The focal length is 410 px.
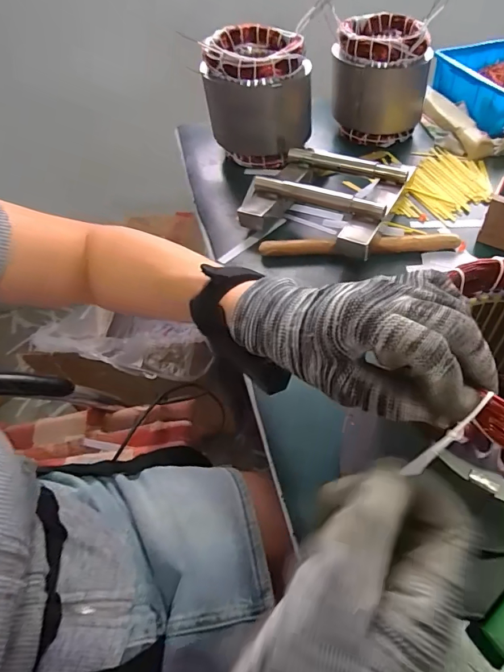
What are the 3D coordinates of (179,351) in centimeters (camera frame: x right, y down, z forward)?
(-12.4, 1.8, 84.2)

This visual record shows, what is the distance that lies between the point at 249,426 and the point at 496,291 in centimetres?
84.2

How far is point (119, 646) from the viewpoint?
379 mm

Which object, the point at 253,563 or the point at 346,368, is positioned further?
the point at 253,563

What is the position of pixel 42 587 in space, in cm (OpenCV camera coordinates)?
(-13.3, 16.5, 34.1)

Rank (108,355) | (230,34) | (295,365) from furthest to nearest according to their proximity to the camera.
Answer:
(108,355) → (230,34) → (295,365)

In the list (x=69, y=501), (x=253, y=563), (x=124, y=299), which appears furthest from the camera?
(x=253, y=563)

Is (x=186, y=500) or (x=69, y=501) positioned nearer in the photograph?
(x=69, y=501)

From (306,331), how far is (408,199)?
0.418 meters

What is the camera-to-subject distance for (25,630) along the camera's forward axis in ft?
1.061

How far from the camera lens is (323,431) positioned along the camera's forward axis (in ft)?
1.219

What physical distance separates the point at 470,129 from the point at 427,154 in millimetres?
82

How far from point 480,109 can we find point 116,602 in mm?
802

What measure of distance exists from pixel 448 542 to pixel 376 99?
0.663 m

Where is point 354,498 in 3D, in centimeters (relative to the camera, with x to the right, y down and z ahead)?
(4.6, 6.6, 17.7)

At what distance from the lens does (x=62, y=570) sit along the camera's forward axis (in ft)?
1.296

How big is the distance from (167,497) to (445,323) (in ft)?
1.401

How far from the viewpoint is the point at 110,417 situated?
2.263ft

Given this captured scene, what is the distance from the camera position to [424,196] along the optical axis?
0.525 m

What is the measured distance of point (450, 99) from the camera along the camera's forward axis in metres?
0.634

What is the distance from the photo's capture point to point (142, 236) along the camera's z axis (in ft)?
1.174

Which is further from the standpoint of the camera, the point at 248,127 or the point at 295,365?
the point at 248,127

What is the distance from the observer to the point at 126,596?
1.300ft
